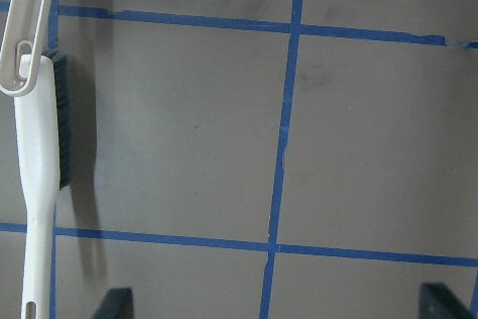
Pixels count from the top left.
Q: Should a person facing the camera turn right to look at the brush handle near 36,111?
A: Yes
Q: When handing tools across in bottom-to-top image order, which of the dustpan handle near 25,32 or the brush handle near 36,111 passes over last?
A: The dustpan handle
